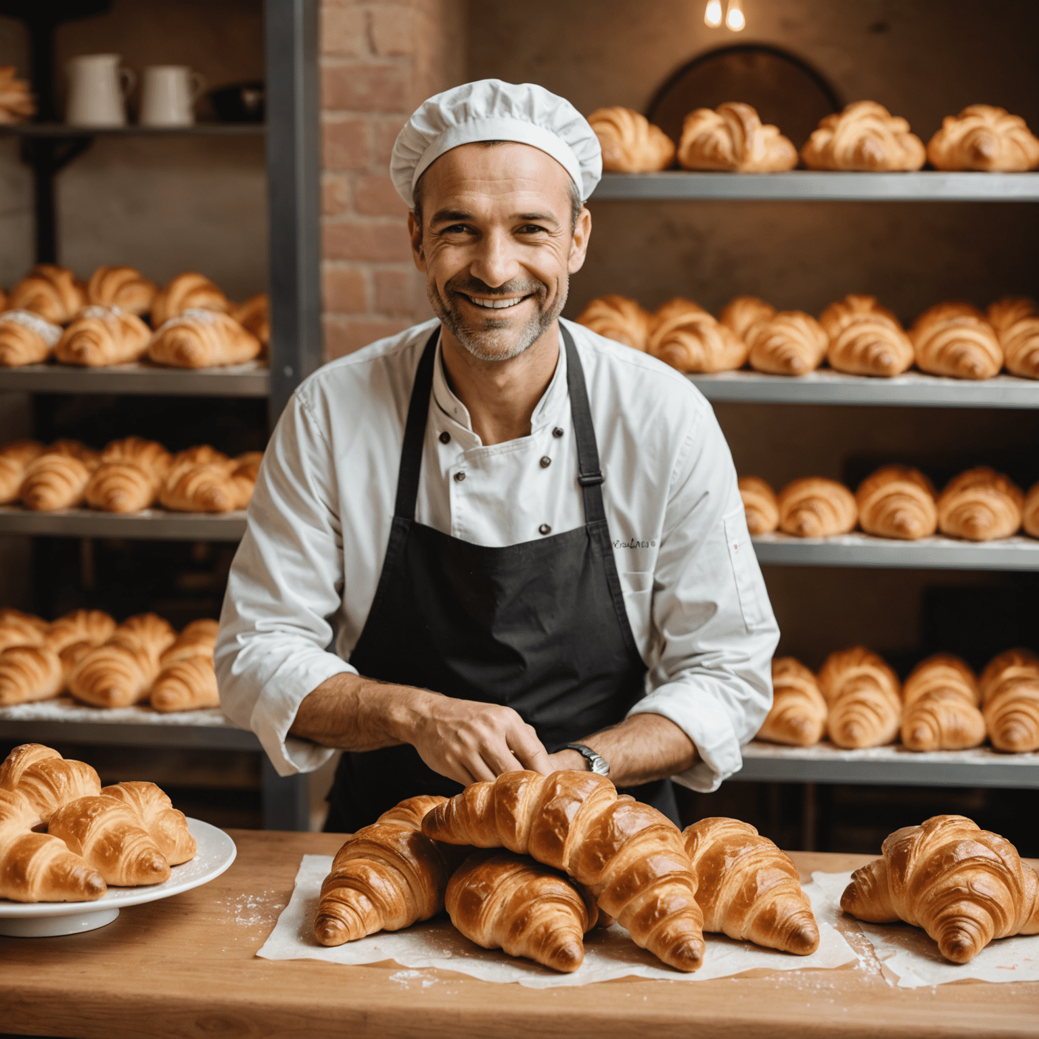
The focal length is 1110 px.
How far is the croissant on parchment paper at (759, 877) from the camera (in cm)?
123.0
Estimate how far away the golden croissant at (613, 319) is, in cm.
281.6
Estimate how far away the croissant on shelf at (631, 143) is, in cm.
262.3
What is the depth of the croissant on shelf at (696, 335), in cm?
270.1
